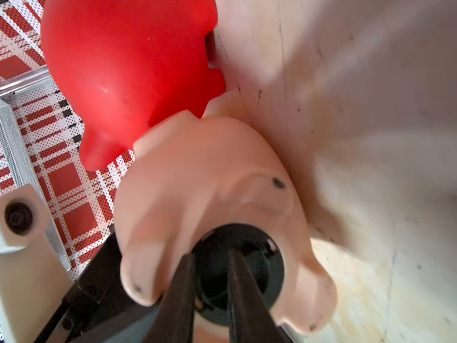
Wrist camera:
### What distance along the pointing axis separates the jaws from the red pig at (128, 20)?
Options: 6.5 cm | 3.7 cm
6.5 cm

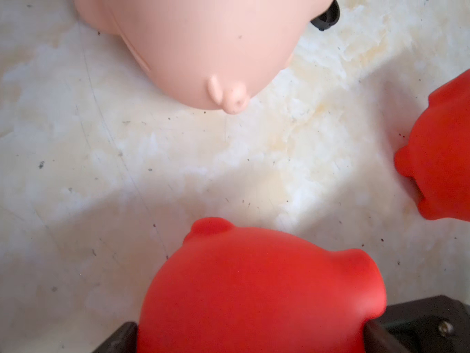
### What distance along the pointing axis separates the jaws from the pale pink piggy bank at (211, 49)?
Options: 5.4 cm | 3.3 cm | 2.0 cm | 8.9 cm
5.4 cm

